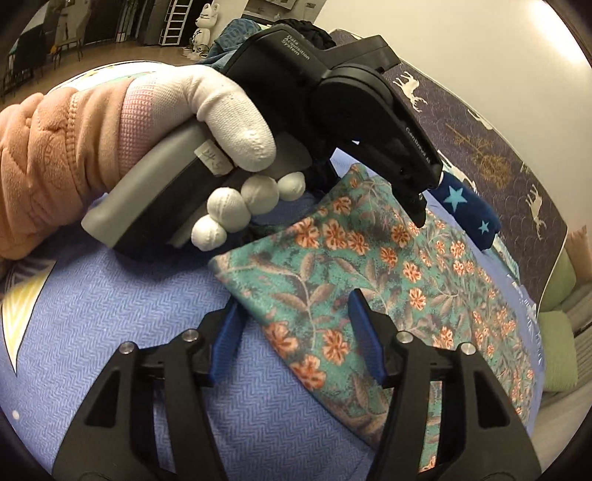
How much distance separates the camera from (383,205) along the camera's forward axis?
0.620 ft

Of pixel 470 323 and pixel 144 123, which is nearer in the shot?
pixel 144 123

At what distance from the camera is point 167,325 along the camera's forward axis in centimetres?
8.8

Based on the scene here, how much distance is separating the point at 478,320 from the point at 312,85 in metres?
0.26

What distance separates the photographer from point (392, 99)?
88 mm

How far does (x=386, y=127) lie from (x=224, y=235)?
9.0 cm

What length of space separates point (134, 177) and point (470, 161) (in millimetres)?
1230

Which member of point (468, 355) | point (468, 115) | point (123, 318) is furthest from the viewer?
point (468, 115)

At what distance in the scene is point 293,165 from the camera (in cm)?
11.5

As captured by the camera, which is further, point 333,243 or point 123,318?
point 333,243

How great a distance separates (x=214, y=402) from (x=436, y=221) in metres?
0.30

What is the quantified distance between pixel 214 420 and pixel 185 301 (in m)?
0.06

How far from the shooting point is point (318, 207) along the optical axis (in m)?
0.15

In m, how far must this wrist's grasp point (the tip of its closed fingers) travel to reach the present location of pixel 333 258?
0.03

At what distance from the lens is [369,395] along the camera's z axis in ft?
0.29

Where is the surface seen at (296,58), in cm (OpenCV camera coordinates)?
(0.0, -7.4, 7.5)

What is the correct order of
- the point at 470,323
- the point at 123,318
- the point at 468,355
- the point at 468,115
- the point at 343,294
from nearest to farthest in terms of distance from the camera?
the point at 468,355, the point at 123,318, the point at 343,294, the point at 470,323, the point at 468,115

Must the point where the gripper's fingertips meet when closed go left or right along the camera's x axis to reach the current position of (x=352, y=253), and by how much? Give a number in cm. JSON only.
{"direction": "right", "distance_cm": 3.6}

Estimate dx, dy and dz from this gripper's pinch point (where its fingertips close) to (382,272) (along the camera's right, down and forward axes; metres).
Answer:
(0.059, -0.010, 0.022)

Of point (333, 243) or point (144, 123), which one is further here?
point (333, 243)

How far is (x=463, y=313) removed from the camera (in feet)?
0.53

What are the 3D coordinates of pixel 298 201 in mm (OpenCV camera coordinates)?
(2, -28, 186)

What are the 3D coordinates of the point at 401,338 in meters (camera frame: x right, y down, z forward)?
(0.040, 0.040, 0.074)

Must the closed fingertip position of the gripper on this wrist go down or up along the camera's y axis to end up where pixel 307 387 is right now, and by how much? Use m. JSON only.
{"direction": "down", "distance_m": 0.033}

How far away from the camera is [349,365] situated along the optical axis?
0.10 meters

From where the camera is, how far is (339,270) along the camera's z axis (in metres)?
0.13
